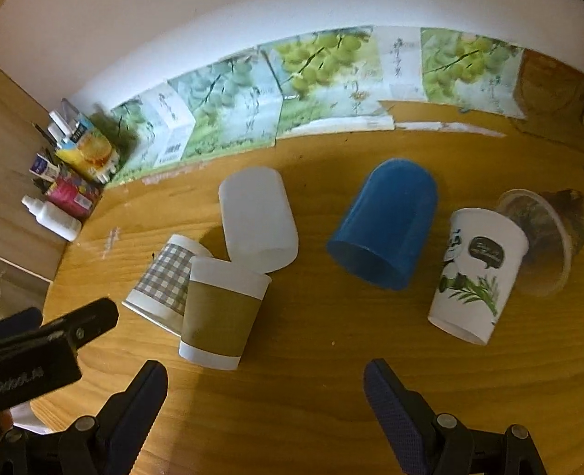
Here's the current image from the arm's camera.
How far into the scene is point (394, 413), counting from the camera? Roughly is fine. Maybe 3 inches.
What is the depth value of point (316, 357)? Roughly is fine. The camera is 9 inches from point (316, 357).
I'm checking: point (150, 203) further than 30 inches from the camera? no
